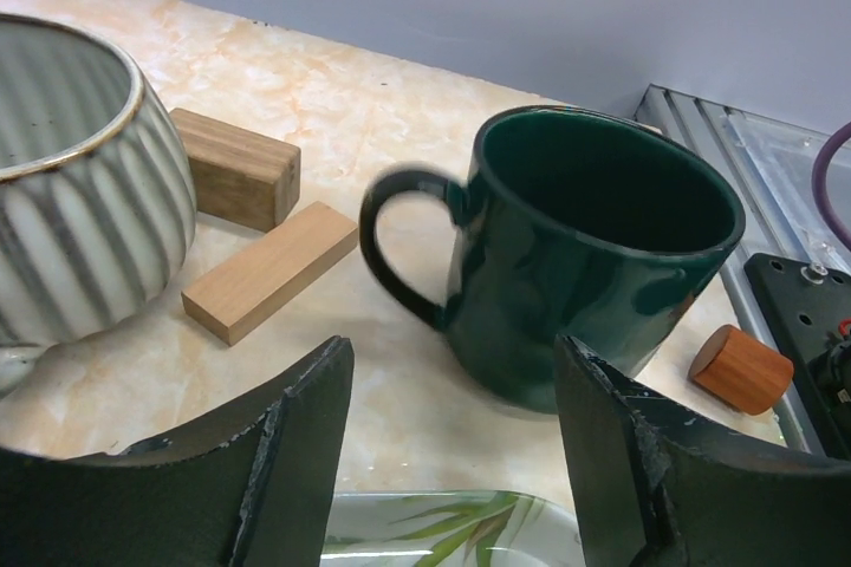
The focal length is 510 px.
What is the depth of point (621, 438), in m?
0.09
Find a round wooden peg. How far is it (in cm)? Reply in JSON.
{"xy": [742, 369], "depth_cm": 21.1}
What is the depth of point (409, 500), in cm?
15.1
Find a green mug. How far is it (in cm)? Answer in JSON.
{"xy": [586, 254], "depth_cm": 13.3}
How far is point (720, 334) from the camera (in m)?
0.22
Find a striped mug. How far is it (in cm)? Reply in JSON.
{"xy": [49, 177], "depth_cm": 12.5}
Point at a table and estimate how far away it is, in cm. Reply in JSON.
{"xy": [415, 118], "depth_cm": 32.4}
